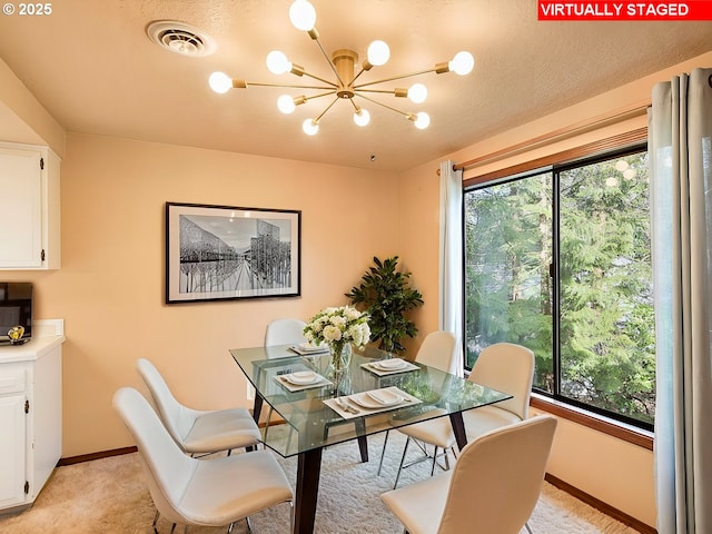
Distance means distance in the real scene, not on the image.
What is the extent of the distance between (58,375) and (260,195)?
83.4 inches

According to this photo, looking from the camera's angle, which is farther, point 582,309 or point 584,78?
point 582,309

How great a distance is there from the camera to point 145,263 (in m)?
3.16

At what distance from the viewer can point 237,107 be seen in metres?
2.48

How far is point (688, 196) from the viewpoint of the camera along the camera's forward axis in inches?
71.0

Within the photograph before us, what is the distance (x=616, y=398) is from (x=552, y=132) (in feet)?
5.77

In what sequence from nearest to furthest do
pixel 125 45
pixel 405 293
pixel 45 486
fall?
pixel 125 45 < pixel 45 486 < pixel 405 293

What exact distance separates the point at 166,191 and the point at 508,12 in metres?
2.82

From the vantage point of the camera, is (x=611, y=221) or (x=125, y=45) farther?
(x=611, y=221)

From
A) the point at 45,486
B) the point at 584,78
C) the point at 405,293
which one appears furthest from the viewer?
the point at 405,293

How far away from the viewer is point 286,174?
146 inches

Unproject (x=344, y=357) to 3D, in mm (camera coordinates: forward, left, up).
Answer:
(2598, 80, -619)

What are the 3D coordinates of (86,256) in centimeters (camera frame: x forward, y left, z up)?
(297, 210, 8)

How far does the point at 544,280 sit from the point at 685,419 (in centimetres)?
123

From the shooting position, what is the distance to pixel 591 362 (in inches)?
101

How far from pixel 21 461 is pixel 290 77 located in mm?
2775

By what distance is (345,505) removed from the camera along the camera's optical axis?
236 centimetres

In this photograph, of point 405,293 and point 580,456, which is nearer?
point 580,456

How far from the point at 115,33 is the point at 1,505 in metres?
2.72

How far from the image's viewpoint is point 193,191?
3312 millimetres

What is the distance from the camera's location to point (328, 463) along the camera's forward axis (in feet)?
9.40

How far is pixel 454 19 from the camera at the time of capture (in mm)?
1590

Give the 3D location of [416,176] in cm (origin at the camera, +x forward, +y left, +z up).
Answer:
(400, -64, 95)
